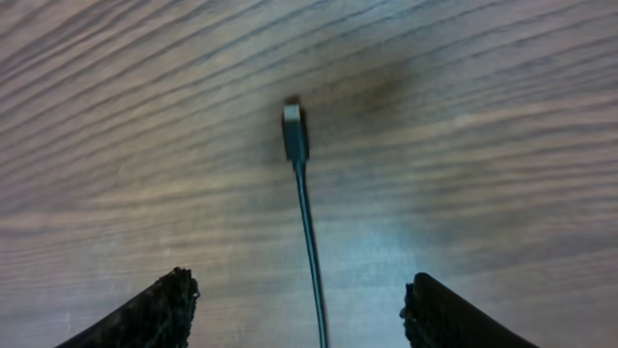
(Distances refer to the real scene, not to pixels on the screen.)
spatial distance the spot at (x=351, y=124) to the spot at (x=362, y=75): 23 mm.
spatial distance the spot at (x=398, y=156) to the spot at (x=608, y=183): 96 mm.
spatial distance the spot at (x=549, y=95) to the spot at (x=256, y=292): 184 mm.
